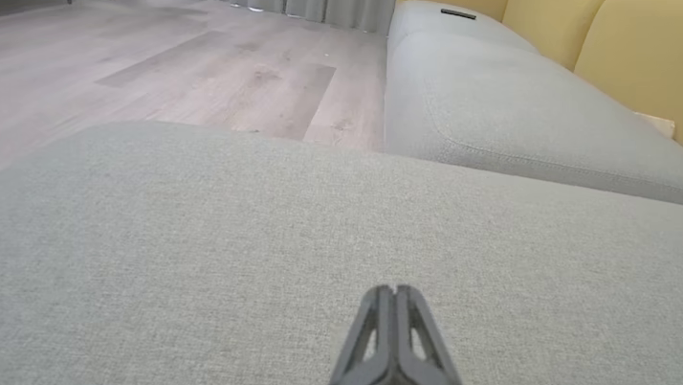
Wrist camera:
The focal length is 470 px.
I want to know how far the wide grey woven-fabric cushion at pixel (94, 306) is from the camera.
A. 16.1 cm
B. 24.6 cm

B.

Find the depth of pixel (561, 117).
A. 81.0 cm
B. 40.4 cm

A.

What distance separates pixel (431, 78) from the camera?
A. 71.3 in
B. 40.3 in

B.

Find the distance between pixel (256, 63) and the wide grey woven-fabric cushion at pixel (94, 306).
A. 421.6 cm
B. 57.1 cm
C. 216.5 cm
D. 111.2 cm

C.

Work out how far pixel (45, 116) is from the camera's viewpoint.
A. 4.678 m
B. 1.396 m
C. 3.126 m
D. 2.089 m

B.

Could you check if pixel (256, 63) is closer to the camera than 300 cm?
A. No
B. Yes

B.

